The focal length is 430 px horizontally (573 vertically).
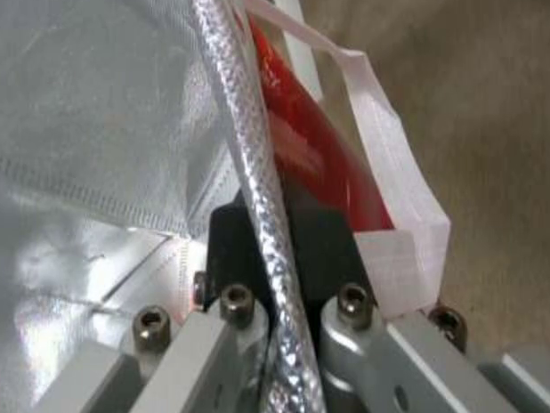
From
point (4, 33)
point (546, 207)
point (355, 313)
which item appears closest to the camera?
point (355, 313)

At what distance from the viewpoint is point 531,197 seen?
75.6 centimetres

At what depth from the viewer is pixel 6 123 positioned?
18.6 centimetres

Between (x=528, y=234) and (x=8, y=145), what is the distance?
2.470ft

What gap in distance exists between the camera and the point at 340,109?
1.06m

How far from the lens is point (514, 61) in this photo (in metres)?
0.91

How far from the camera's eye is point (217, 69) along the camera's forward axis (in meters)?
0.12

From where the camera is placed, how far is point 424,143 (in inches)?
35.66

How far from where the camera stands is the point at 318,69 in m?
1.17

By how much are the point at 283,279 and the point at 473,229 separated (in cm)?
74.2

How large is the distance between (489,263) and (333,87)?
0.53 meters

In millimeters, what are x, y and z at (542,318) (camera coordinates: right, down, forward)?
(377, 118, 653)

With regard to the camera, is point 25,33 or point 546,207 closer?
point 25,33

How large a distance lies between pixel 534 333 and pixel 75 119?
66.2cm

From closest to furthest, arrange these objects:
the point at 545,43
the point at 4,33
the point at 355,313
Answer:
the point at 355,313 → the point at 4,33 → the point at 545,43

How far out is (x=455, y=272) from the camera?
2.411 ft

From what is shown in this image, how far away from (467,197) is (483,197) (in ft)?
0.08

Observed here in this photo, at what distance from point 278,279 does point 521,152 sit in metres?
0.83

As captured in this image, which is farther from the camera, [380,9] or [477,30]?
[380,9]

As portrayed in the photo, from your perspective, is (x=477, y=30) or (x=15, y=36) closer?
(x=15, y=36)

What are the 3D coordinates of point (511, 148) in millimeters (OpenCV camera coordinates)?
(425, -80, 819)

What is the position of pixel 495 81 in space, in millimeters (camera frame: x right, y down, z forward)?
(442, -191, 907)

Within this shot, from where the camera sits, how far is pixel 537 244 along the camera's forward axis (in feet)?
2.34
